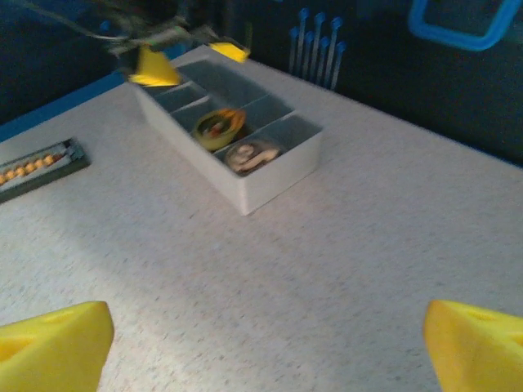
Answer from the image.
1. how far left or right do the fingers have to go to be in line with the olive roll at (216, 126)
2.6 inches to the left
2. From the jaws, how far left or right is the beige roll at (252, 155)?
0.7 inches to the left
3. Project the fingertip-to-tray at (270, 184) vector onto the approach axis: how long is it?
~13.3 inches
4. teleop check: sideways distance from claw to the tray at (270, 184)?
0.3 inches to the right
